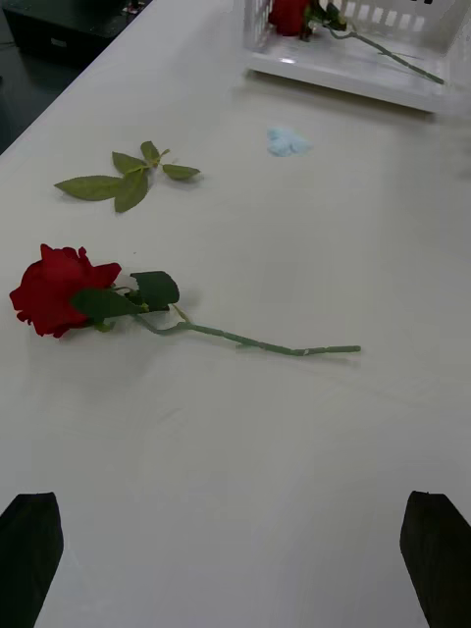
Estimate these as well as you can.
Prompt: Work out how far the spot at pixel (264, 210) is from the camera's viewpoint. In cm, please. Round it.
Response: 45 centimeters

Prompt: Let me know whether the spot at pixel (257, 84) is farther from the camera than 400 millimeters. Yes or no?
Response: yes

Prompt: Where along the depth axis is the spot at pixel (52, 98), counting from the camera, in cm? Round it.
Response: 181 centimeters

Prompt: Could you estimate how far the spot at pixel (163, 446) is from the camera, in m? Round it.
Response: 0.31 meters

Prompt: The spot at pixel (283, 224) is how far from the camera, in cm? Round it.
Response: 44 centimeters

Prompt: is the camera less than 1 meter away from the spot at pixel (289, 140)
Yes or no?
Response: yes

